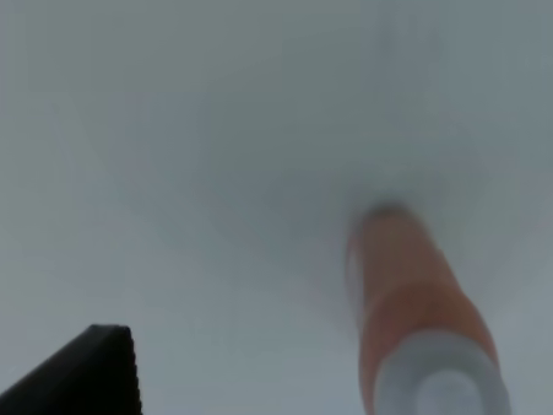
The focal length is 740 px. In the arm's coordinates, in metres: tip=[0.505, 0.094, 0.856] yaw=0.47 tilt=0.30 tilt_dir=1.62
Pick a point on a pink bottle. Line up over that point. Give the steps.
Pink bottle: at (416, 329)
Where the gripper would land: (329, 199)
Error right in the image ≈ 0.011 m
Error up in the image ≈ -0.010 m
Image right, in the arm's axes = (cos(yaw), sin(yaw)) = (cos(0.47), sin(0.47)) = (0.892, 0.453)
Image up, in the arm's axes = (-sin(yaw), cos(yaw)) = (-0.453, 0.892)
Move = error right × image right + error up × image up = 0.011 × (0.892, 0.453) + (-0.010) × (-0.453, 0.892) = (0.014, -0.004) m
Goal = tip + move = (0.505, 0.094) + (0.014, -0.004) = (0.519, 0.090) m
Distance to move = √(0.014² + (-0.004)²) = 0.015 m
Lined up before moving (within 0.02 m)? 0.015 < 0.02, so yes
